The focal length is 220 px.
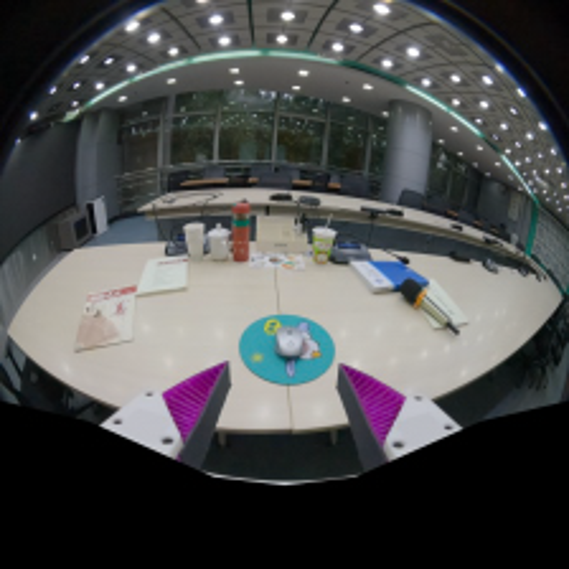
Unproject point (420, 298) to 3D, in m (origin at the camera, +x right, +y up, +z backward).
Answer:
(0.446, -0.048, -0.634)

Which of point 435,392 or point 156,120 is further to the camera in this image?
point 156,120

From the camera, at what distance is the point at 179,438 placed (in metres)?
0.065

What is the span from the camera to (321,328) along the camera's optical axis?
0.557m

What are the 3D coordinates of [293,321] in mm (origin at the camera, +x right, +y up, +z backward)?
(22, -98, -577)

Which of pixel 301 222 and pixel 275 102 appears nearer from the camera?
pixel 301 222

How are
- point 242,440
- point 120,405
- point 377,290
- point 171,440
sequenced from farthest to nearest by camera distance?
point 242,440 > point 377,290 > point 120,405 > point 171,440

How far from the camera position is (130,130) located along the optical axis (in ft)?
10.748

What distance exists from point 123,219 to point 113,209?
50.2cm

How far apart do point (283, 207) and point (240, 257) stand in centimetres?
118.8

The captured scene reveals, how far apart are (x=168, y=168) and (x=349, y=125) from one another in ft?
15.247

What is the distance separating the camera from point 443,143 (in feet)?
14.807

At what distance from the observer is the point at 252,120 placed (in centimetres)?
414.9

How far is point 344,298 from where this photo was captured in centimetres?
69.2

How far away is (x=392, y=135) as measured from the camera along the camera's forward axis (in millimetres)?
3319

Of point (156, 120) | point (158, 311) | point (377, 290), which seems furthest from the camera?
point (156, 120)

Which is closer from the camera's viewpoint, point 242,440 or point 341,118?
point 242,440

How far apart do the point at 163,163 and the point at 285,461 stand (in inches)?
223.54

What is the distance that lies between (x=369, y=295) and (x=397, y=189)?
156.93 inches

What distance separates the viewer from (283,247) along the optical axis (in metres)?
0.942

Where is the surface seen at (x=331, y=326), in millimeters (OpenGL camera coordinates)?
(123, -112, -571)

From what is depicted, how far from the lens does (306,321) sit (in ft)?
1.895

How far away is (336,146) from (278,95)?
2.045m
